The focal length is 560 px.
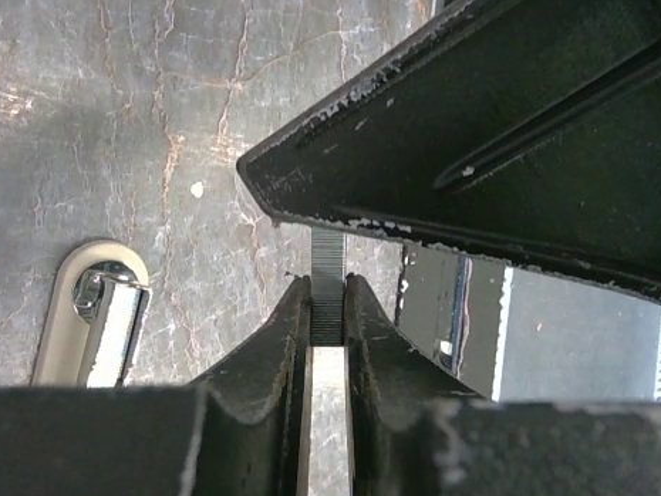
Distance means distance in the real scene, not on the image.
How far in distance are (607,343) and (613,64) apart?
56.2 cm

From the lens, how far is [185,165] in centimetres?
26.3

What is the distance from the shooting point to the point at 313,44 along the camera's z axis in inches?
12.03

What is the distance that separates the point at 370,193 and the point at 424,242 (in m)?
0.01

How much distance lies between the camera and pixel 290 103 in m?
0.30

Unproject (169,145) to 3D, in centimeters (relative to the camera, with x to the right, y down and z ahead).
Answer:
(-7.5, -4.8, 25.7)

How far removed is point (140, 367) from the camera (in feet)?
0.84

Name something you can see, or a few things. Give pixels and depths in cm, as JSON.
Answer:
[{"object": "short grey metal staple strip", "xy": [327, 257], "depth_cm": 12.6}]

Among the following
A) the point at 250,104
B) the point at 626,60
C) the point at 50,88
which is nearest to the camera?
the point at 626,60

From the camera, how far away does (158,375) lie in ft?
0.86

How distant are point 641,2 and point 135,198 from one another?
21.6 centimetres

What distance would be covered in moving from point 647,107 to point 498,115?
2.2 cm

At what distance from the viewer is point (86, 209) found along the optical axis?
0.24 metres

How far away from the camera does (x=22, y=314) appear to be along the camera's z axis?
8.79 inches

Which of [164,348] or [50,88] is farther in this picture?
[164,348]

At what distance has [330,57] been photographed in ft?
1.03

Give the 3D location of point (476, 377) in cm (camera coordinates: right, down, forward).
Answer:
(11.1, 9.7, 42.6)

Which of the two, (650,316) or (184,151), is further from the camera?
(650,316)
